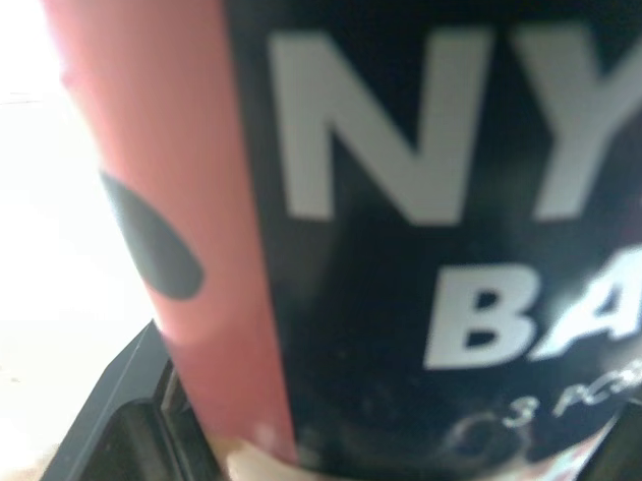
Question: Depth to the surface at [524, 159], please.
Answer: 5.0 cm

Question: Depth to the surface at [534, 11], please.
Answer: 4.2 cm

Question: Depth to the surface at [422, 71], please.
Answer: 4.6 cm

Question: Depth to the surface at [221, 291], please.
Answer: 6.4 cm

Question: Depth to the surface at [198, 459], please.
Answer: 6.7 cm

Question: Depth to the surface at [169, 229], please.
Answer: 6.1 cm

